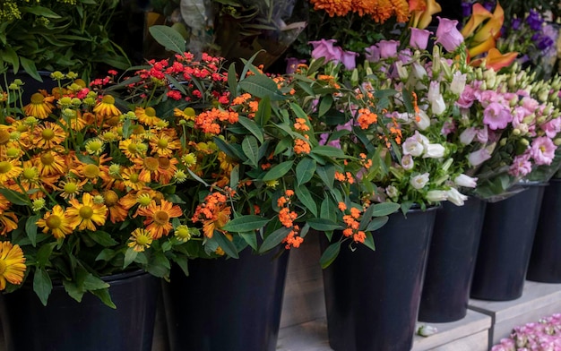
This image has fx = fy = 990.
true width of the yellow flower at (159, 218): 0.05 m
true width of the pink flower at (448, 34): 0.05 m
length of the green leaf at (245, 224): 0.07 m
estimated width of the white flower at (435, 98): 0.03 m
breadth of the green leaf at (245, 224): 0.02 m
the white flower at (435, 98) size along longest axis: 0.06 m
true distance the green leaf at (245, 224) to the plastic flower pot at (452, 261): 0.75 m
